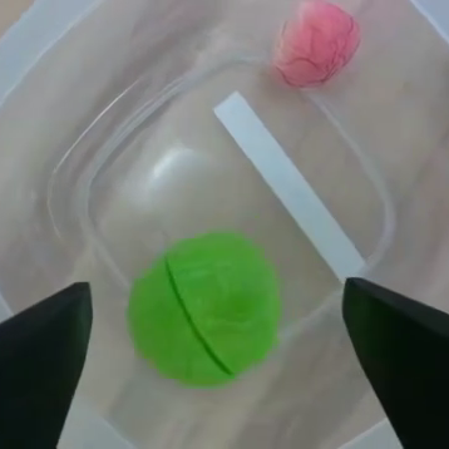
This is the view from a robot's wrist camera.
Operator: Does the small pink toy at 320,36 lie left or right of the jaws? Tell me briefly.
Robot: Right, no doubt.
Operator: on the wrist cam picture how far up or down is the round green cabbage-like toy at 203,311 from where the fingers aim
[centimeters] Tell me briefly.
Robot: 1.1 cm down.
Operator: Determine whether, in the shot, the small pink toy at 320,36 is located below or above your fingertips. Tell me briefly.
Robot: The small pink toy at 320,36 appears above the fingertips in the shot.
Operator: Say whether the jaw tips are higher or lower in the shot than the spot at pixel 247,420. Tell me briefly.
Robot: The jaw tips are higher in the shot.
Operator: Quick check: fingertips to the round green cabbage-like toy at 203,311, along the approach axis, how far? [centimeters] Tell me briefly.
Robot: Roughly 1.1 cm.
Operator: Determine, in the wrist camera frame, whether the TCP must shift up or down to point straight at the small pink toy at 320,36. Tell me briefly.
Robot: Go up to aim at the small pink toy at 320,36.
